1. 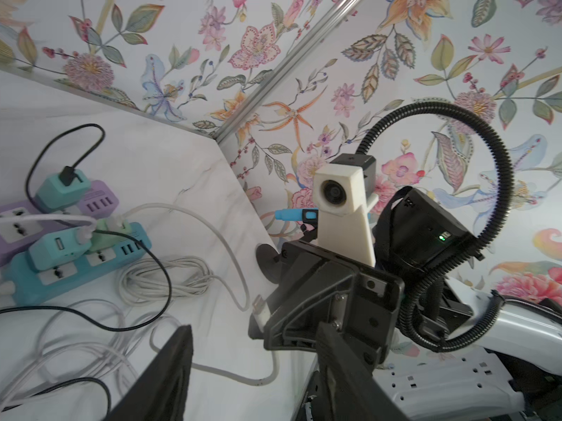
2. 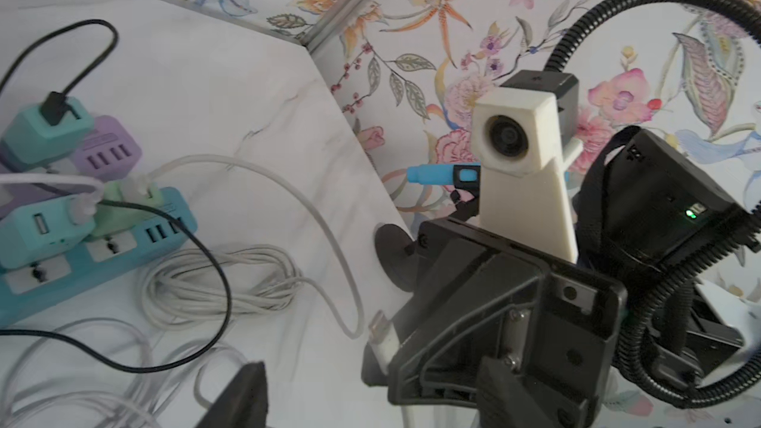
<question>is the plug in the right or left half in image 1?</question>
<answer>Left</answer>
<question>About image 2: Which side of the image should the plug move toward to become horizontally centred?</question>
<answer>Right</answer>
